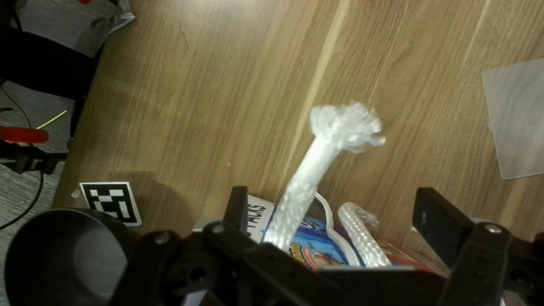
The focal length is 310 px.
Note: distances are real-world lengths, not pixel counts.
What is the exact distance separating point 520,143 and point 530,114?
37 millimetres

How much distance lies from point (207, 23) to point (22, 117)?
1.160 m

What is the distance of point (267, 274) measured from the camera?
84mm

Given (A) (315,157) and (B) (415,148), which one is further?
(B) (415,148)

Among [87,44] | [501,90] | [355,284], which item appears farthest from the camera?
[87,44]

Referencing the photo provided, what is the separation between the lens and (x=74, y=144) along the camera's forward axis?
1.421ft

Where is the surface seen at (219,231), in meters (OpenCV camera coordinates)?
(-0.020, 0.028, 0.112)

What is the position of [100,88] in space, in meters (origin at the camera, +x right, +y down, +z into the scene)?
(-0.236, -0.091, 0.427)

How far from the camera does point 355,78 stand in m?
0.391

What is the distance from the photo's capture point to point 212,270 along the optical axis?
0.115 metres

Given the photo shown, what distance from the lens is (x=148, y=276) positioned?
8.9cm

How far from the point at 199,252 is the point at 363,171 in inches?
12.40

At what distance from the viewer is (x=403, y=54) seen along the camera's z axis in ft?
1.263

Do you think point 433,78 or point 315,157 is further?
point 433,78

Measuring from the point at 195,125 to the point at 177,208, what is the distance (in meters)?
0.114

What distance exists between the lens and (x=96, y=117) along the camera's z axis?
0.428m

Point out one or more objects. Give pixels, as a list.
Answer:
- white braided cord [298, 193]

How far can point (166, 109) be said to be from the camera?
16.43 inches
